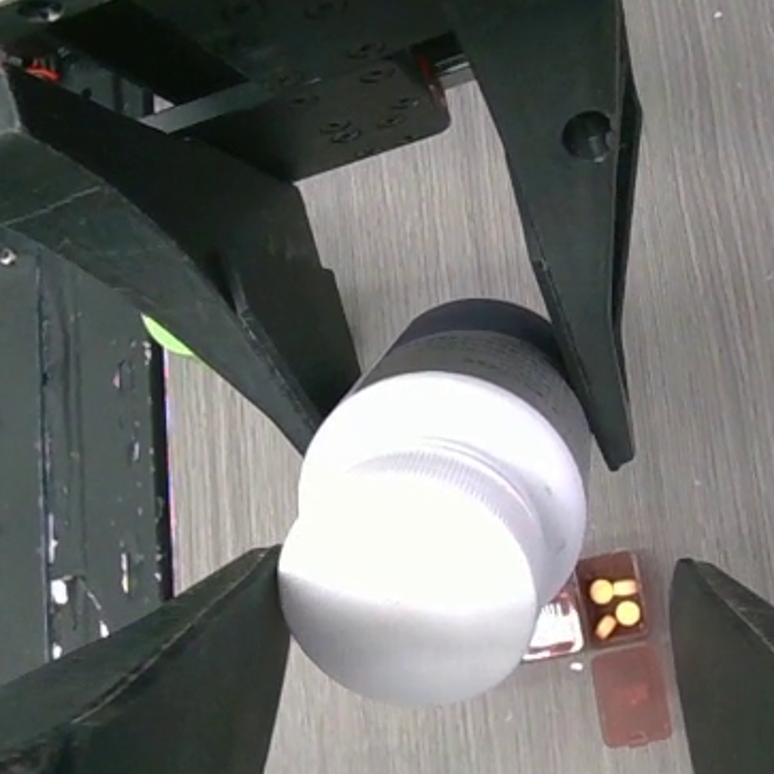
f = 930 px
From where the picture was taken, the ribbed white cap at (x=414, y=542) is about 13 centimetres away.
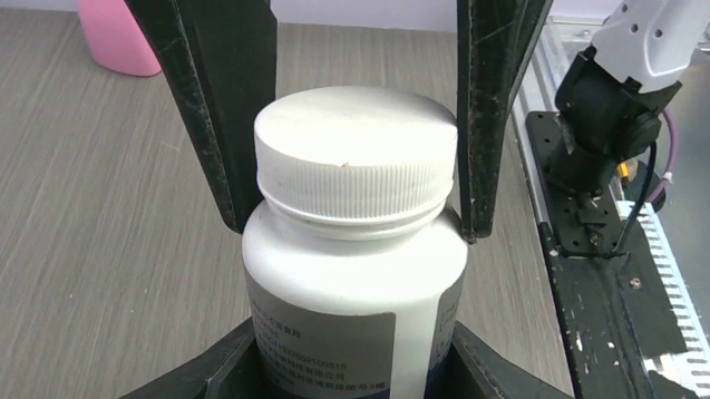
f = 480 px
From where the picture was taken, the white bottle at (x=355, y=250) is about 9 centimetres away.
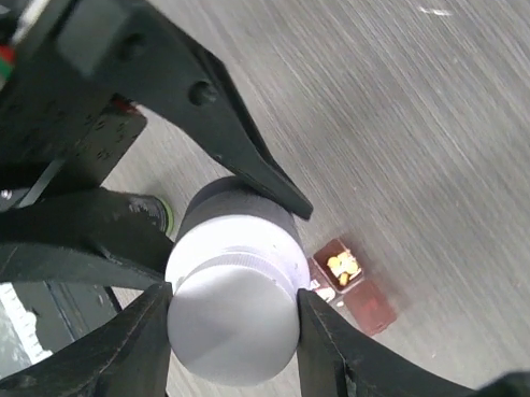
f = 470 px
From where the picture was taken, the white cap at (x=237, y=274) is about 13 centimetres away.
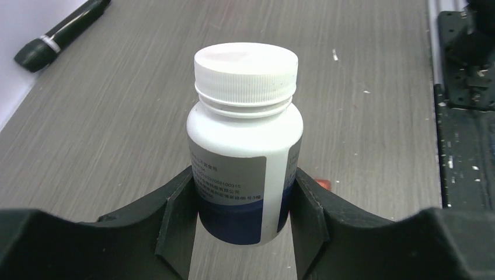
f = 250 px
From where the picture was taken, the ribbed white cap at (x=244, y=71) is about 8 centimetres away.
